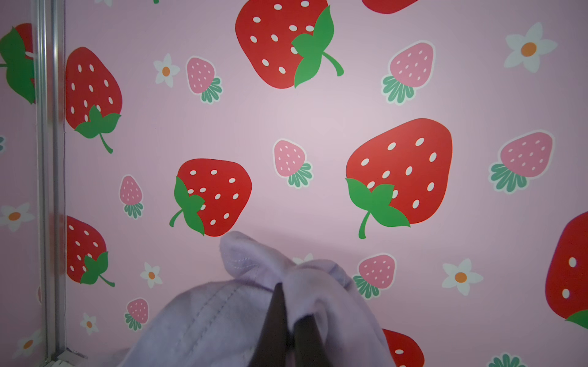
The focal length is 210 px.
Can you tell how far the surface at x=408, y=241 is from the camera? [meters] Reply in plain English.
It's 0.380 meters away.
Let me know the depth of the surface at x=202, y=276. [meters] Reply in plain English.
Maybe 0.484 meters.
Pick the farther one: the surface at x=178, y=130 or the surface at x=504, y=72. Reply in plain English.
The surface at x=178, y=130 is farther.
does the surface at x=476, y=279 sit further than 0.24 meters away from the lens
yes
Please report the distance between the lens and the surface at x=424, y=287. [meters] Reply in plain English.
The surface at x=424, y=287 sits about 0.383 meters away.
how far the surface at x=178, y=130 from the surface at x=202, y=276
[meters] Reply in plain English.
Somewhere around 0.320 meters.
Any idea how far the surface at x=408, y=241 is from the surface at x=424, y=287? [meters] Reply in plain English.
Best guess: 0.088 meters.
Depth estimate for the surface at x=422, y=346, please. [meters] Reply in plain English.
About 0.396 meters.
